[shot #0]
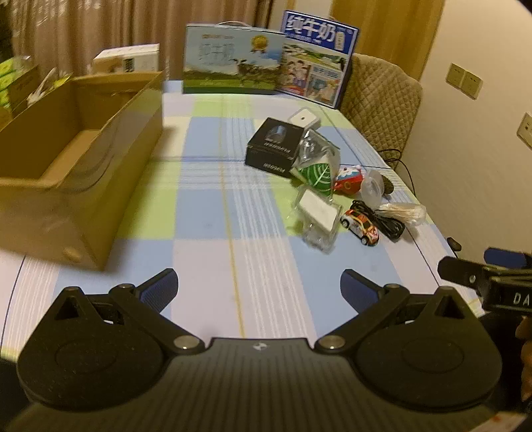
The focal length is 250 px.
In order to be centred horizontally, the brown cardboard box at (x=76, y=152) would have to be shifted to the right.
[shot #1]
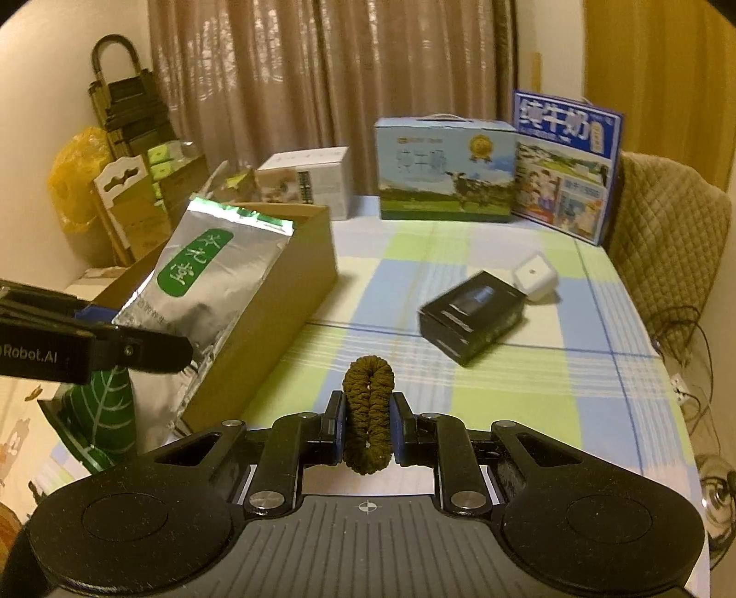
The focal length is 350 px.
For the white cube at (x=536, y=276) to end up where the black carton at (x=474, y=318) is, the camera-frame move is 11.9 cm left, 6.0 cm down and 6.1 cm back.
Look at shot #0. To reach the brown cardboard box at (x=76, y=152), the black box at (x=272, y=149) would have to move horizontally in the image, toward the left.
